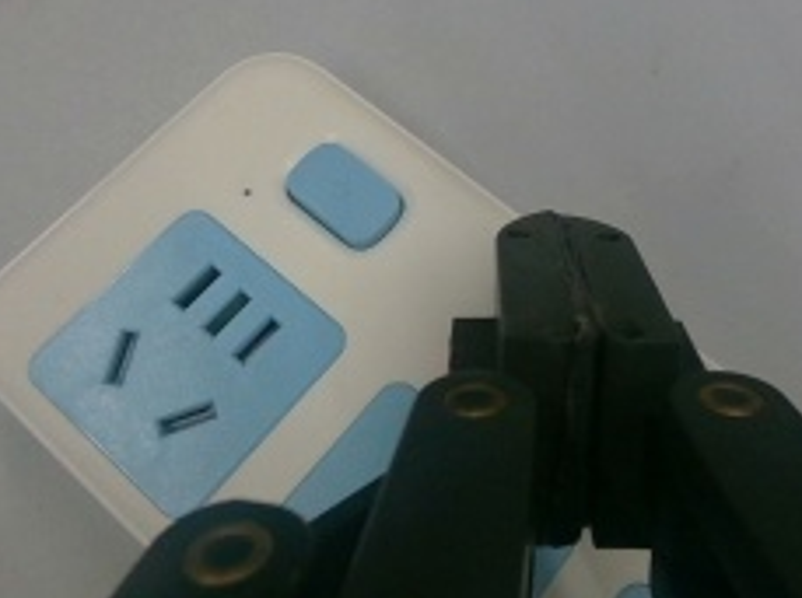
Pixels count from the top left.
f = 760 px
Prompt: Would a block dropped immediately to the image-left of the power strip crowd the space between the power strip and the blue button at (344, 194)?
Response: no

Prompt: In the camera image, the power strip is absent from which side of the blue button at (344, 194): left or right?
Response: right

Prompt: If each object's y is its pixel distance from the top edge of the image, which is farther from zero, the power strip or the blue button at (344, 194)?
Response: the power strip

